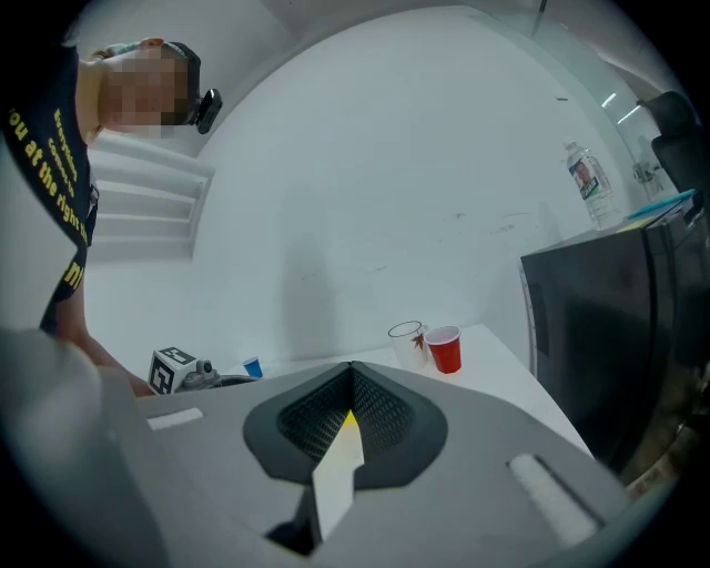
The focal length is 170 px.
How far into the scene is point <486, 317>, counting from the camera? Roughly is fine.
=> around 41 cm
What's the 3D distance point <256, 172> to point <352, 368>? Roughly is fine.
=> around 94 cm
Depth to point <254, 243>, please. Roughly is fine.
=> around 69 cm
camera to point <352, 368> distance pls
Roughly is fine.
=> around 10 cm
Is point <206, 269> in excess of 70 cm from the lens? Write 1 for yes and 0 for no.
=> 1
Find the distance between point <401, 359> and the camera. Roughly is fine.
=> around 35 cm
